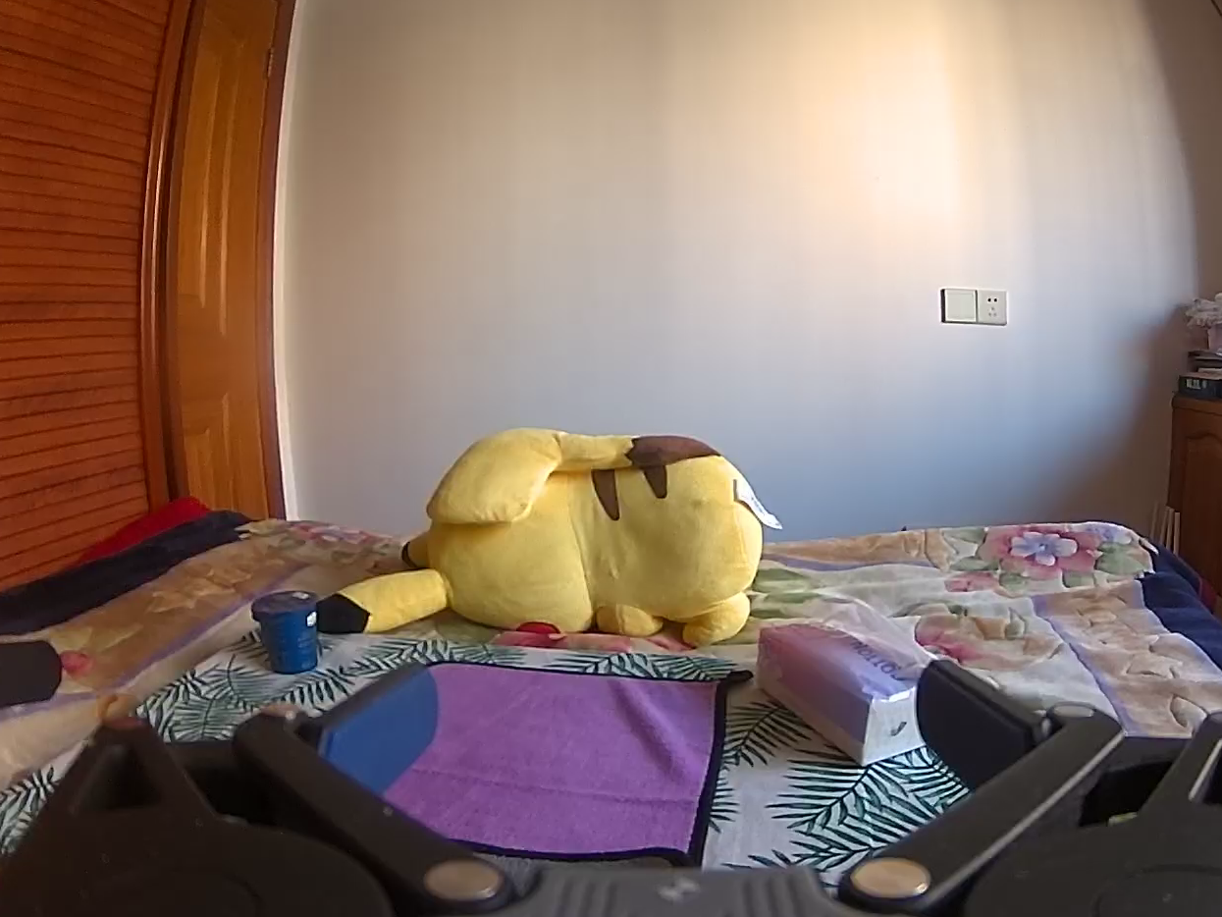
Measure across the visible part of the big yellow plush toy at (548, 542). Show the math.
Physical size ≈ 20.9 cm
Opposite edges: (546, 622), (552, 431)
Size in the image = √((552 − 546)² + (622 − 431)²) = 191 px
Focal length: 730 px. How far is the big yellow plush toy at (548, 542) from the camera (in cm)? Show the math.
Depth = focal length × physical size / size in the image = 730 × 20.9 / 191 = 79.9 cm
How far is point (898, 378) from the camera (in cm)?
166.5
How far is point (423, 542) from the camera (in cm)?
93.6
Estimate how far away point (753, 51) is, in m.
1.558
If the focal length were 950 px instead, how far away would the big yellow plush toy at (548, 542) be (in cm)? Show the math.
Depth = focal length × physical size / size in the image = 950 × 20.9 / 191 = 104.0 cm
